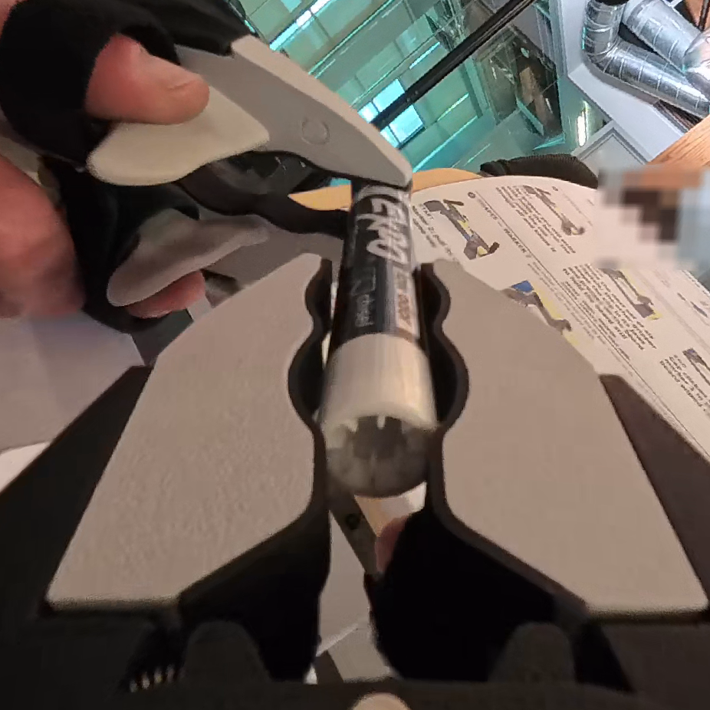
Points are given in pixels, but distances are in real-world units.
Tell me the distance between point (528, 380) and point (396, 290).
3.0cm
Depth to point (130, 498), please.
7.7cm
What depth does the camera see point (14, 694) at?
6.0cm
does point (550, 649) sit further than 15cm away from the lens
No
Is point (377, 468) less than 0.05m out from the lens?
No
